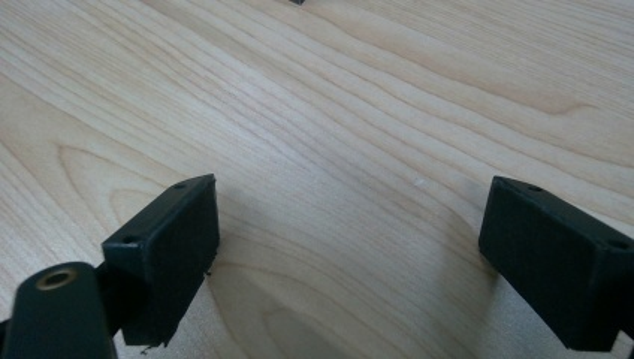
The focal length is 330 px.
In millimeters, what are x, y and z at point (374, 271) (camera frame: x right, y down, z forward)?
(18, 28, 98)

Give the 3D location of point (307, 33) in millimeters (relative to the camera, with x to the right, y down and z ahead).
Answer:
(-4, -65, 146)

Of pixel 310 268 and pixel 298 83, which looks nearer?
pixel 310 268

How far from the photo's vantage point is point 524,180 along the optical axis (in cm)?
11.1

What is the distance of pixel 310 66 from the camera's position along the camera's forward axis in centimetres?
13.7

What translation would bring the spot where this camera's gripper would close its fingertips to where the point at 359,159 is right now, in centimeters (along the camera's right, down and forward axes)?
(0.6, -1.4, 0.3)

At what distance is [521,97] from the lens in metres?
0.127

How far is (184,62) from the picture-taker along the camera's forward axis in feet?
0.456

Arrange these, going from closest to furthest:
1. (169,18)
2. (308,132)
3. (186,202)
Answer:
(186,202)
(308,132)
(169,18)

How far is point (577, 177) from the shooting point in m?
0.111

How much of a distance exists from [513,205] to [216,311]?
0.084 m

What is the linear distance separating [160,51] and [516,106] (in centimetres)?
15.0

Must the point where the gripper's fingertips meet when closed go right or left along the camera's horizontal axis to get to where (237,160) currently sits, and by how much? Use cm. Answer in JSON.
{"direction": "left", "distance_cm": 3.7}

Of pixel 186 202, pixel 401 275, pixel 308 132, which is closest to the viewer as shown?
pixel 186 202

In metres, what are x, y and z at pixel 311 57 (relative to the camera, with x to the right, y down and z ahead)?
(-0.002, -0.052, 0.139)

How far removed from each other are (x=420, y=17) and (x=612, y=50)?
81 millimetres

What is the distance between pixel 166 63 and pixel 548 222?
0.478 ft

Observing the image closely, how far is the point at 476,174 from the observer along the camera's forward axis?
0.112 meters

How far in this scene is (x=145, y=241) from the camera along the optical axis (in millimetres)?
60

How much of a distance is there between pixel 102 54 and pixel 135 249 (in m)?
0.123

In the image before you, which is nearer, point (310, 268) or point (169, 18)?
point (310, 268)

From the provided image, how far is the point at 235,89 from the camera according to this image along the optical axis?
131 millimetres

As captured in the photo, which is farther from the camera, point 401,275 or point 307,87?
point 307,87

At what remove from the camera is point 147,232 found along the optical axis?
6.2 centimetres

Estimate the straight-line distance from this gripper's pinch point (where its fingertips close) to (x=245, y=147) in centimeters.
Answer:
4.0

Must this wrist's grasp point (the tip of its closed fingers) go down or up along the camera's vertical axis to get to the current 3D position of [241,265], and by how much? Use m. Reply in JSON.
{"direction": "down", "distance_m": 0.020}

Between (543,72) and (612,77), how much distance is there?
0.027m
